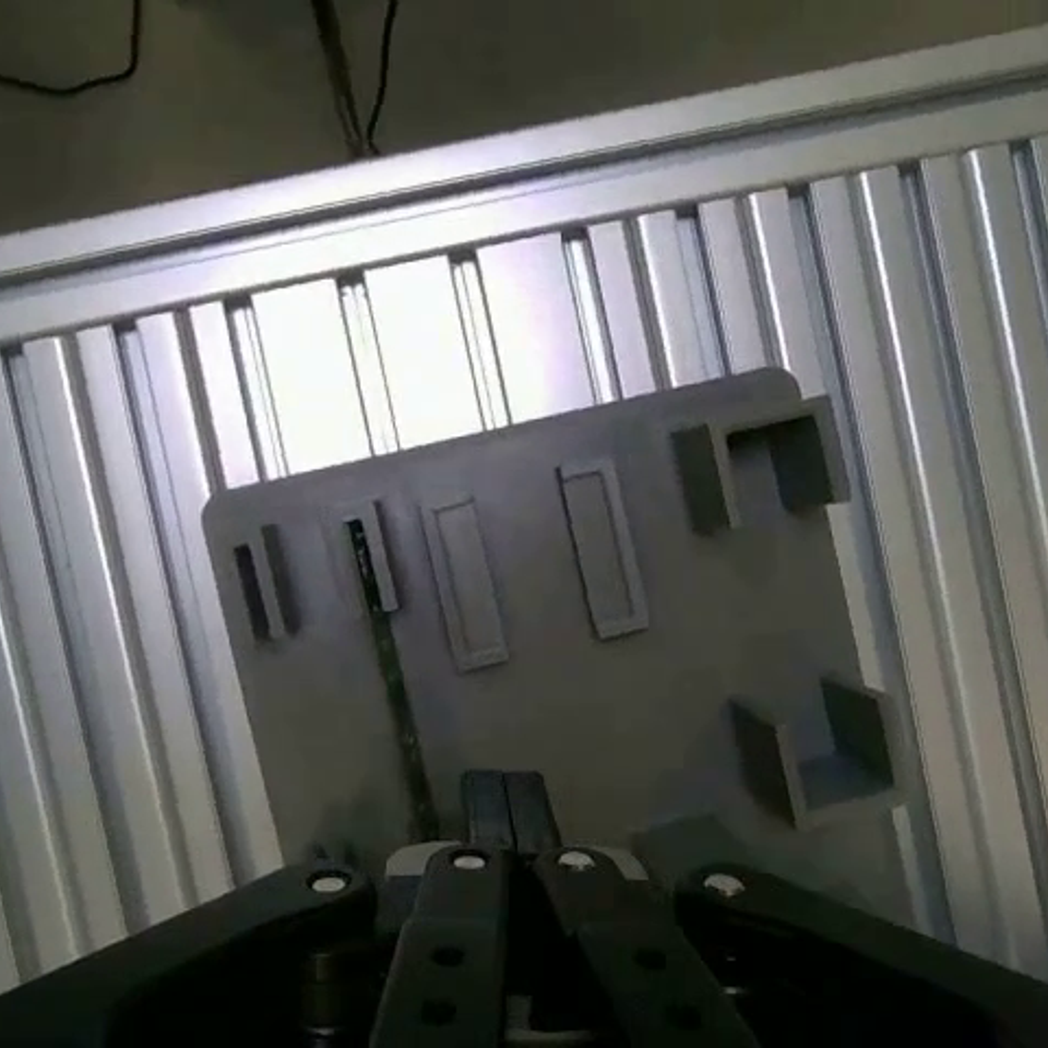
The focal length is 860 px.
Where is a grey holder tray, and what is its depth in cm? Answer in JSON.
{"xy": [610, 584], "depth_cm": 28.3}
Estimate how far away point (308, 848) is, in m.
0.289
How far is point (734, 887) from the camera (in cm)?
10.1
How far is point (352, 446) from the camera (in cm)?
29.7
